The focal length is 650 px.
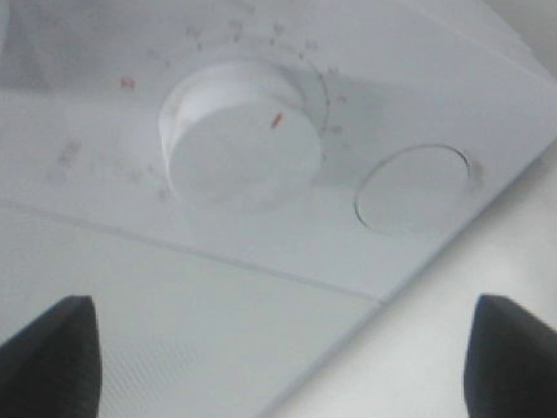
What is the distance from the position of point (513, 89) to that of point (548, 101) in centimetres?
1.4

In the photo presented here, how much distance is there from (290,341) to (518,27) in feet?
0.47

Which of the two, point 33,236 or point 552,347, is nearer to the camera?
point 552,347

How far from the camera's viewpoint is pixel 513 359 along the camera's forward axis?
0.10m

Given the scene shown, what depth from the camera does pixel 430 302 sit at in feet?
0.76

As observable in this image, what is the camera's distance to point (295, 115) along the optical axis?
0.465 feet

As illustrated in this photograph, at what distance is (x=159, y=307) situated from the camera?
20.7cm

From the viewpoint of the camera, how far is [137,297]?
7.91 inches

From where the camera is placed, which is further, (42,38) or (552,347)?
(42,38)

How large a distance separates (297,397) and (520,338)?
18.4 cm

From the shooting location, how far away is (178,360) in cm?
23.1

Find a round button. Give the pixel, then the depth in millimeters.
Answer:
[415, 187], 191 millimeters

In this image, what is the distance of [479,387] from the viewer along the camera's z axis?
0.380 ft

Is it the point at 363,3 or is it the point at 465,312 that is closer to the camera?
the point at 363,3

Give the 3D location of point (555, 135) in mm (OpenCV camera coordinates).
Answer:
(81, -22, 189)

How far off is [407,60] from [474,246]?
0.296ft

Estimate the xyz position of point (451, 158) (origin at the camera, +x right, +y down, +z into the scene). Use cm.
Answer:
(5.0, -1.5, 18.6)

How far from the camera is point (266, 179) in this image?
15.3 centimetres
